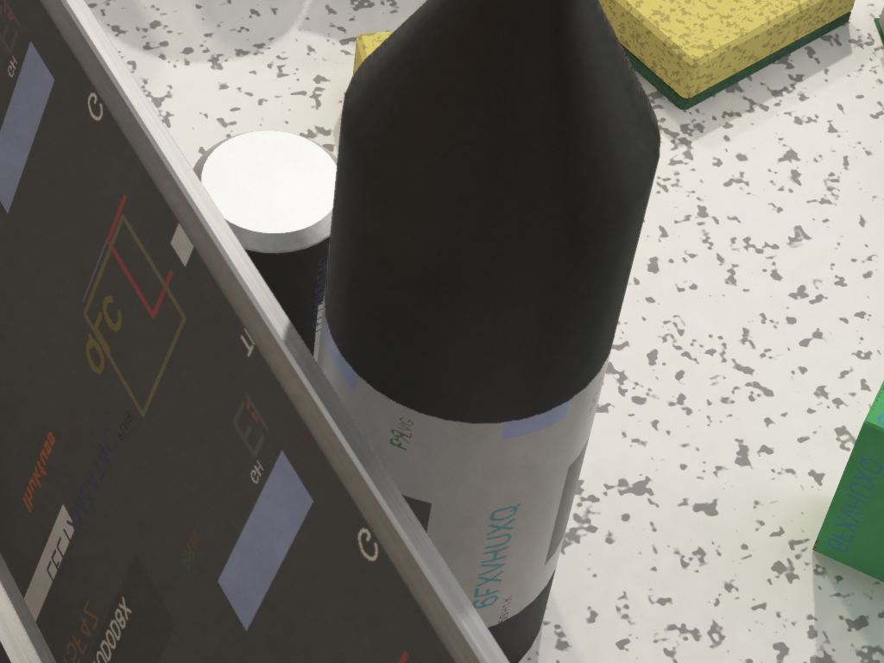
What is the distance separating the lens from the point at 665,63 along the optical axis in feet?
3.18

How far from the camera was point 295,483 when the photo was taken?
62.9cm

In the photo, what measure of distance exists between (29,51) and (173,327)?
113mm

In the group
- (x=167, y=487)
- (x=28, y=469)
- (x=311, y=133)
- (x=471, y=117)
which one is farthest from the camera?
(x=311, y=133)

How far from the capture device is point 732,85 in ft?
3.24

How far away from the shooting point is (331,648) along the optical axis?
62.4 centimetres

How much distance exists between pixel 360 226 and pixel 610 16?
15.04 inches

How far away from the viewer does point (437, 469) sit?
2.240ft

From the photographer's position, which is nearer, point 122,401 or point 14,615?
point 122,401

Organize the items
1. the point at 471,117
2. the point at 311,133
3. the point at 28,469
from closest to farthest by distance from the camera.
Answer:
the point at 471,117 → the point at 28,469 → the point at 311,133

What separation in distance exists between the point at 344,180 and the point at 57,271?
135mm

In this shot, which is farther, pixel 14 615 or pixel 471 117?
pixel 14 615

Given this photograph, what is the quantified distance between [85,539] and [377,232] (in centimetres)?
17.0

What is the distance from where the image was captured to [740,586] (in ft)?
2.71

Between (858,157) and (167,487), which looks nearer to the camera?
(167,487)

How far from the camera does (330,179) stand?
74.8 cm

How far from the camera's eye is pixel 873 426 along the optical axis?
778 millimetres

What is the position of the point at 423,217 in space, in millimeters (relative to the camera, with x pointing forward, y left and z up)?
(606, 5, 30)

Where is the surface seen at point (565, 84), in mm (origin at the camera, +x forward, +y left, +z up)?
(591, -31, 63)

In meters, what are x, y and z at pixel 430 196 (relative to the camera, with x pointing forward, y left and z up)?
(0.604, 0.003, 0.035)

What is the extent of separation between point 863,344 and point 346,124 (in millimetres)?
344

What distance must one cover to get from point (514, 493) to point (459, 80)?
0.16m

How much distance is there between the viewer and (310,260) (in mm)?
741
